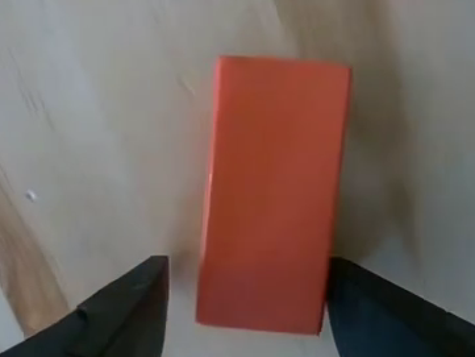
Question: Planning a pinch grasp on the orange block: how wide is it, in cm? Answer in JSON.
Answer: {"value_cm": 2.7}

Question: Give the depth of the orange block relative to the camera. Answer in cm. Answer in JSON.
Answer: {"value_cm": 8.9}

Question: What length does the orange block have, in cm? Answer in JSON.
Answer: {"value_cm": 5.9}

